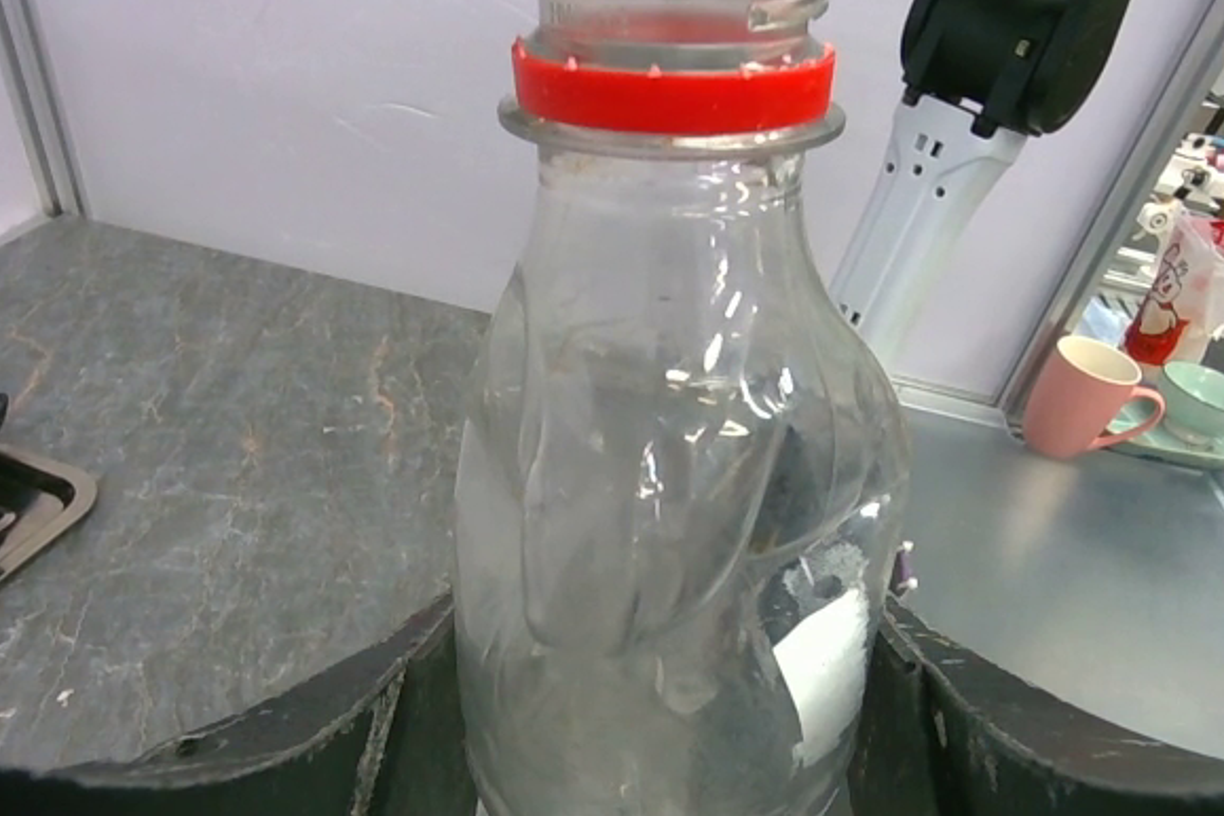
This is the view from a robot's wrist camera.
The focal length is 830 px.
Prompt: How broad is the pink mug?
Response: 116 mm

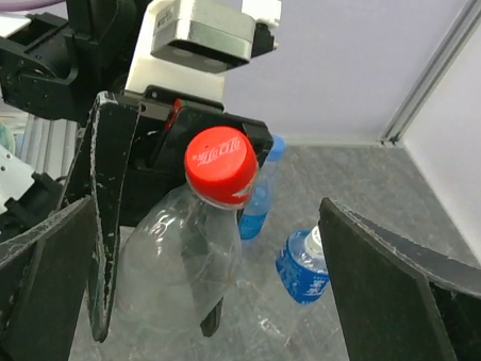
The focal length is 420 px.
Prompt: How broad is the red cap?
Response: 31 mm

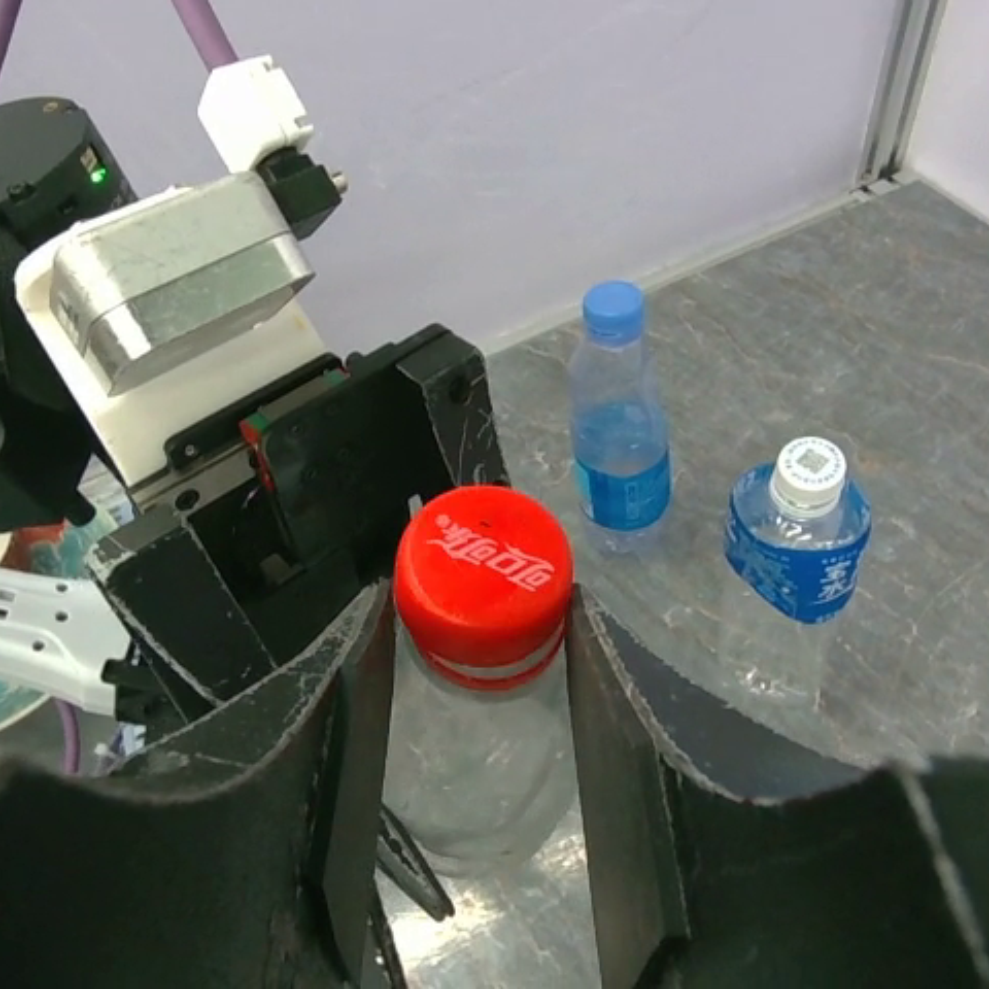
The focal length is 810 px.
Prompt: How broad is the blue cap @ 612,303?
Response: 31 mm

